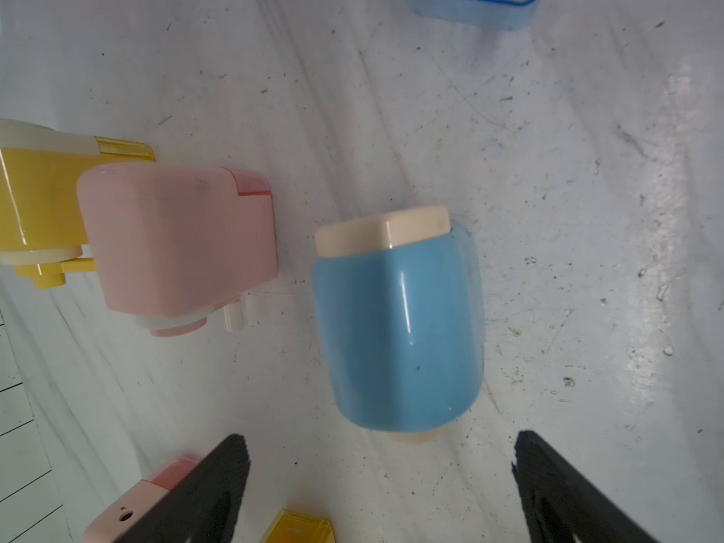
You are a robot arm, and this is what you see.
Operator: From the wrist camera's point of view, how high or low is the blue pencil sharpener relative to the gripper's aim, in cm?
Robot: 3.6 up
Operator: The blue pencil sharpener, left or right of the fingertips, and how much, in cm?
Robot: 0.9 right
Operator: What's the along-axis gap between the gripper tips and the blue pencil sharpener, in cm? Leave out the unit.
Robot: 1.0
